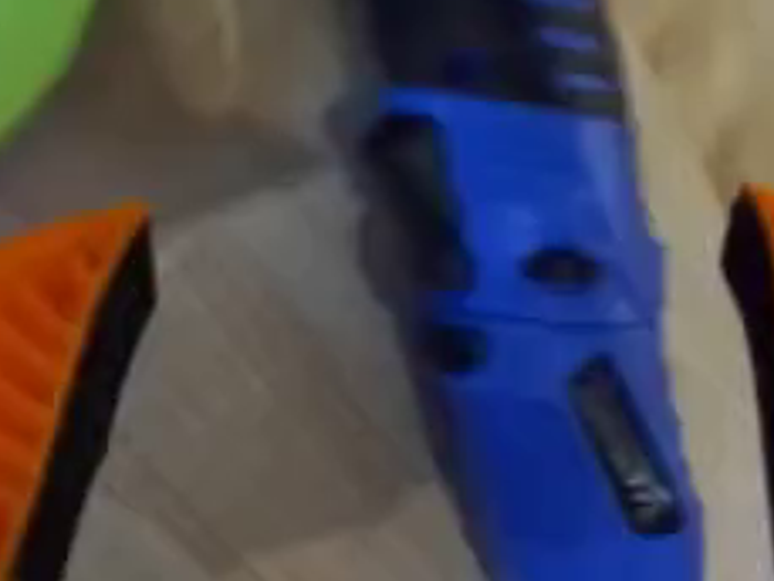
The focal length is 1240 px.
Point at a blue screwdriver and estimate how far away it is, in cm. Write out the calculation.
Pixel: (495, 150)
Endpoints: (403, 272), (648, 220)
Size in pixels = sqrt((648 - 403)^2 + (272 - 220)^2) = 250 px
True size ≈ 4.5 cm
Distance = focal length * true size / size in pixels = 1240 * 4.5 / 250 = 22.3 cm
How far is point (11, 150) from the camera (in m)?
0.206
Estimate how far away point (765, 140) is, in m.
0.287
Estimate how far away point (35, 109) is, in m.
0.206
